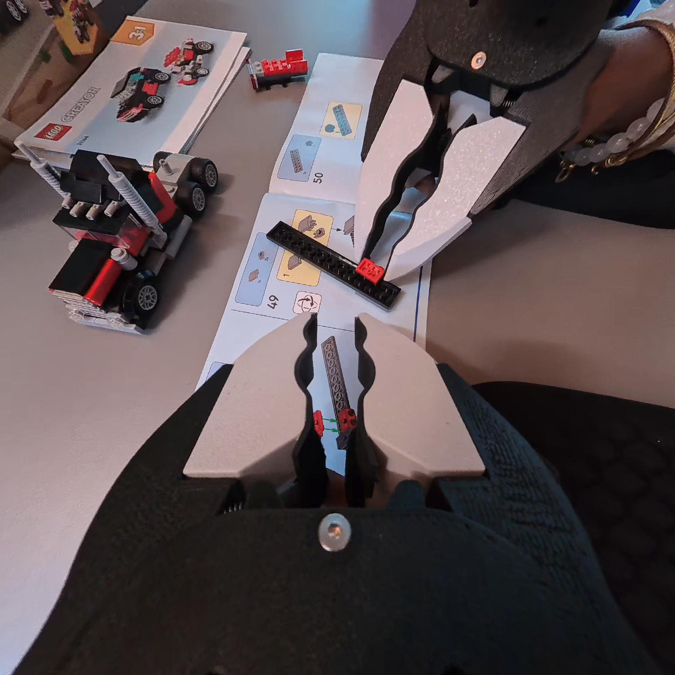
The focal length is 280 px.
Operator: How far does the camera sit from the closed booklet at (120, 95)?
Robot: approximately 25.2 cm
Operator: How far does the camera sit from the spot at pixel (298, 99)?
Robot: approximately 25.9 cm
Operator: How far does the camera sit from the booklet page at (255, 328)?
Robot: approximately 17.5 cm
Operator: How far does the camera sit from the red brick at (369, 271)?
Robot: approximately 17.6 cm
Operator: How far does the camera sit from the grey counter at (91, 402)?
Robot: approximately 15.6 cm
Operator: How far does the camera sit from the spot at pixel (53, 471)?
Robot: approximately 14.3 cm
